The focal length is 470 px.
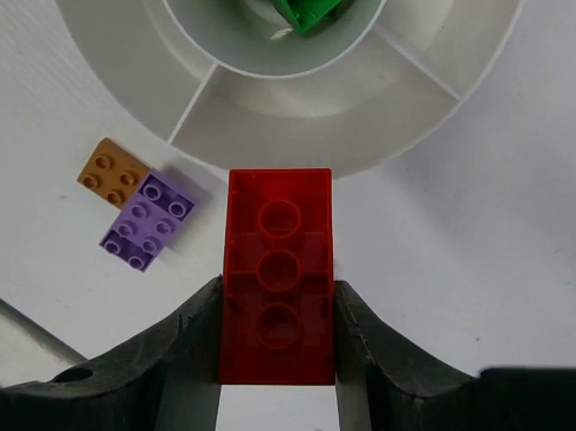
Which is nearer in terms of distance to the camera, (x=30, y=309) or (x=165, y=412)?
(x=165, y=412)

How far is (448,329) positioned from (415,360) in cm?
26.5

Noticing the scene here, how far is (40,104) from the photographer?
0.874ft

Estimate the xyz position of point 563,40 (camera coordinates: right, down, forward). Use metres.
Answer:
(0.136, -0.087, 0.228)

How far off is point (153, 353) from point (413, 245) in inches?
9.11

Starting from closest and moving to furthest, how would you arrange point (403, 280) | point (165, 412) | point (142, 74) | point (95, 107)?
1. point (165, 412)
2. point (142, 74)
3. point (95, 107)
4. point (403, 280)

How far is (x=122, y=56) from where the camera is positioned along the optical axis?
176 millimetres

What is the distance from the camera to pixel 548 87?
24.0 centimetres

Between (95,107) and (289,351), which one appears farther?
(95,107)

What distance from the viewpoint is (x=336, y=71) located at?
0.223 metres

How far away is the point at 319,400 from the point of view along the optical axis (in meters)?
0.370

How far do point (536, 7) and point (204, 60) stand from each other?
161mm

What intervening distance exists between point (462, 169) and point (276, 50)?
0.153 metres

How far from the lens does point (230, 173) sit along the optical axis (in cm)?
14.3

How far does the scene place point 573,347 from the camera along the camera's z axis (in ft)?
1.061

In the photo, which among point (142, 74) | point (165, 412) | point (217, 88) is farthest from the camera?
point (217, 88)

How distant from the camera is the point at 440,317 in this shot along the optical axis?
0.320 m

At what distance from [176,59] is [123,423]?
190 mm

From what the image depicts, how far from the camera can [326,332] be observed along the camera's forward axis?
127 mm

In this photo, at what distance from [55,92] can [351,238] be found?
0.192 m

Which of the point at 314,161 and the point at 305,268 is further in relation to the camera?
the point at 314,161

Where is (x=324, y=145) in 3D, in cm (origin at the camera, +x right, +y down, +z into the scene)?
(1.5, -3.0, 19.7)

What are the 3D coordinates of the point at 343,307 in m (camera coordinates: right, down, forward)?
(0.014, 0.023, 0.115)
